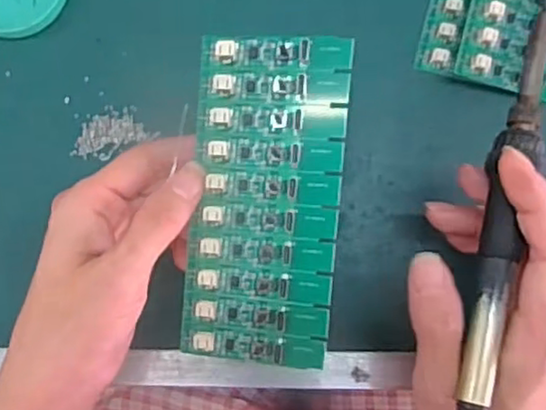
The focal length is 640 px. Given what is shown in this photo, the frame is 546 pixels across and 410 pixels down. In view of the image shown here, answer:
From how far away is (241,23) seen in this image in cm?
36.8

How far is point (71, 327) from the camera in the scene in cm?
24.5

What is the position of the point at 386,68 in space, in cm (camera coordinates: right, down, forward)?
(6.0, -7.4, 37.0)

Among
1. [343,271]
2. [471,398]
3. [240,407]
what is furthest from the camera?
[240,407]

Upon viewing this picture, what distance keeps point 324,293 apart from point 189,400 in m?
0.24

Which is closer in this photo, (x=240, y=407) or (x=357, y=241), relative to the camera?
(x=357, y=241)

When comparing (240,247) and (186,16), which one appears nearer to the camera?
(240,247)

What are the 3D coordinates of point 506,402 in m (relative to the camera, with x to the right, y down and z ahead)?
(0.095, 0.082, 0.281)

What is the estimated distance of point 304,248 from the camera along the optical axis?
276 millimetres

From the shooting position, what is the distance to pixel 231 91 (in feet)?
0.91

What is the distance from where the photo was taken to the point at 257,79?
0.28 metres

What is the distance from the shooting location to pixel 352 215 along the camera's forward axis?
1.177 ft

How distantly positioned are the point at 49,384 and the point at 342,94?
17.0cm

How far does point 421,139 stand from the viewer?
0.36 meters

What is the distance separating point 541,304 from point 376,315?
93 millimetres

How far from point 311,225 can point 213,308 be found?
0.06m

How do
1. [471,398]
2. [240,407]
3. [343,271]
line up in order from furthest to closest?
[240,407]
[343,271]
[471,398]

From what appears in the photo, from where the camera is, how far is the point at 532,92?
0.30m

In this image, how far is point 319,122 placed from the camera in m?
0.28

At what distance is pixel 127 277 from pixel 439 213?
153 mm

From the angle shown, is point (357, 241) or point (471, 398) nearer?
point (471, 398)

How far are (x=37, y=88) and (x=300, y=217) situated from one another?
0.595ft

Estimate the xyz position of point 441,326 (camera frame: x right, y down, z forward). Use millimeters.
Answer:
(69, 51, 281)
